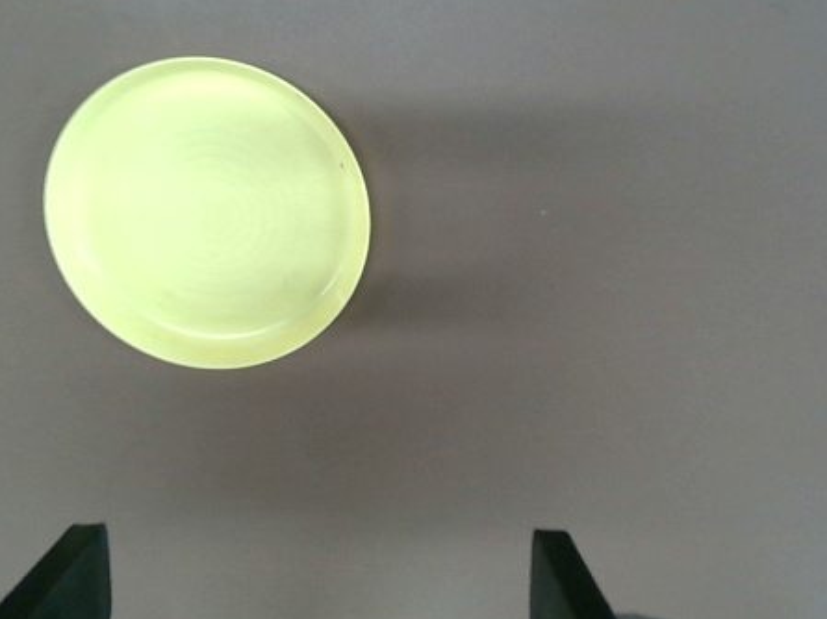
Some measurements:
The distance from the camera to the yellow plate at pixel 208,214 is 42.5 cm.
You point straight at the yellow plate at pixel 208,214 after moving 8.4 cm to the left and 7.0 cm up.
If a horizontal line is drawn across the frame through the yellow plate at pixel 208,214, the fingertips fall below it.
